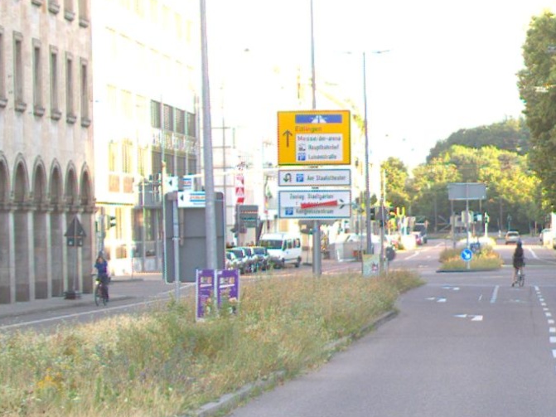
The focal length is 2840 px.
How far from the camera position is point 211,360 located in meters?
27.8

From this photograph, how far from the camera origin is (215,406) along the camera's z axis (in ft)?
81.1

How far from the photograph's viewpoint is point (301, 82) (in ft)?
250

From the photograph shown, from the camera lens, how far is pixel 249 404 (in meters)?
26.7

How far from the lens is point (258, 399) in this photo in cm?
2780

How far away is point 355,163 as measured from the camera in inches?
3005
